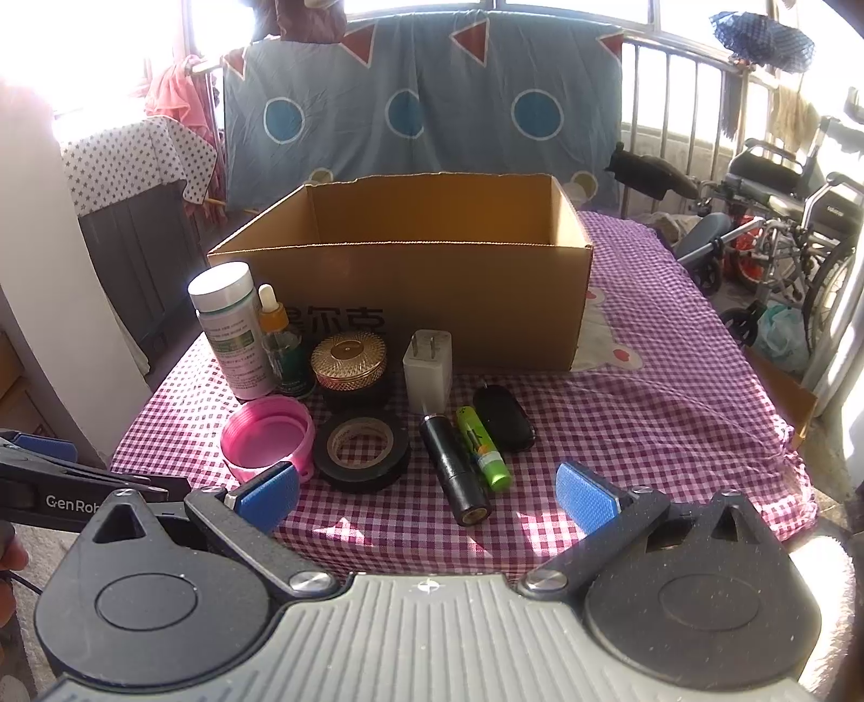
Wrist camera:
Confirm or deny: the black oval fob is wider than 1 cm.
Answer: Yes
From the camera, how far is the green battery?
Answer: 24.5 cm
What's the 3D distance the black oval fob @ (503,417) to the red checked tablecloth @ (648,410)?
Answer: 11.6 cm
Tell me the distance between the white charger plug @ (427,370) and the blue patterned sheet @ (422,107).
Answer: 146.1 cm
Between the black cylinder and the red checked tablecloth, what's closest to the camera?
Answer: The black cylinder
